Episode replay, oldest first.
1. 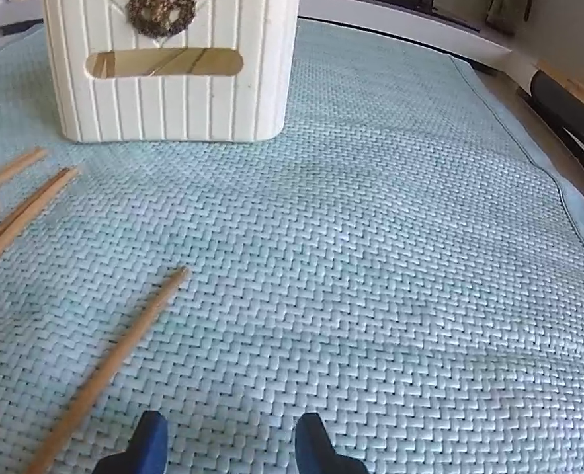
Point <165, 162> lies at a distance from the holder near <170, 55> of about 0.069 m.
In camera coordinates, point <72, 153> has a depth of 0.249 m.
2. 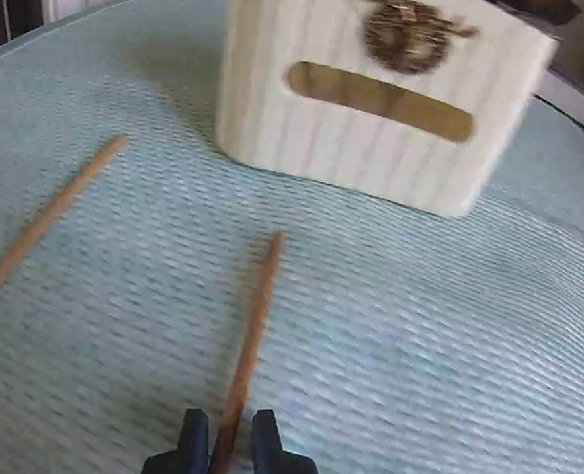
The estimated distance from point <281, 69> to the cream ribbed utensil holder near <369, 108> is 0.046 m.
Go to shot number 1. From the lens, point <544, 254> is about 0.248 m away.
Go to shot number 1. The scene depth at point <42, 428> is 0.111 m.
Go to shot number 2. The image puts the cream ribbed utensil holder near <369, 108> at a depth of 0.193 m.
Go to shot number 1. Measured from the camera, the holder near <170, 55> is 0.225 m away.
